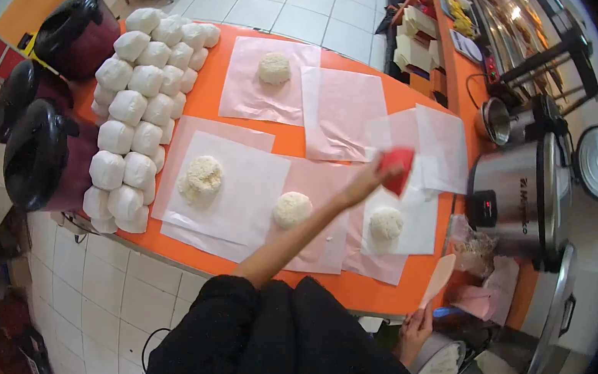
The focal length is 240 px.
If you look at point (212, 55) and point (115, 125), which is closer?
point (115, 125)

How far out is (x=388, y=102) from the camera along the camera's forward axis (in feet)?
2.059

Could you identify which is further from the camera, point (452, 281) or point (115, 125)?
point (452, 281)

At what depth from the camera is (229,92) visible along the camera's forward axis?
1.793 ft

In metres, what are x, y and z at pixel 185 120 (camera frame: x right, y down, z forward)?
(-0.280, -0.168, 0.522)

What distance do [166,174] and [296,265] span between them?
385mm

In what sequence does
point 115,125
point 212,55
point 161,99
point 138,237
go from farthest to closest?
point 212,55 > point 138,237 > point 161,99 > point 115,125

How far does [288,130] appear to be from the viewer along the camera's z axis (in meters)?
0.567

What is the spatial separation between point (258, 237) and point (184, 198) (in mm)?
201

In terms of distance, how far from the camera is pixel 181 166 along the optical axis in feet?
1.692

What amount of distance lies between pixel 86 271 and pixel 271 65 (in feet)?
5.898

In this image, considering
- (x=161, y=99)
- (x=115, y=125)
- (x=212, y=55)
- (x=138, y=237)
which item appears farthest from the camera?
(x=212, y=55)

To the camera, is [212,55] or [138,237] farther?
[212,55]

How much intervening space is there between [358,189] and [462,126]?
2.099 ft

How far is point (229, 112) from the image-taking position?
0.545 m

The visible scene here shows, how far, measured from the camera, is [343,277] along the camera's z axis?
560 mm

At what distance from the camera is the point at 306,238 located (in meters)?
0.379

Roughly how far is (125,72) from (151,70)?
0.059 metres

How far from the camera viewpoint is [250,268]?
1.145ft

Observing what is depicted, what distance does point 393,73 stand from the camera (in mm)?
1538

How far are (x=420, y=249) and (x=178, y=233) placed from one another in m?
0.647

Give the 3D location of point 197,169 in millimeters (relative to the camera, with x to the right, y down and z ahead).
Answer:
(-218, -38, 474)

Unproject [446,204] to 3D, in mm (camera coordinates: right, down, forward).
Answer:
(466, 51, 631)
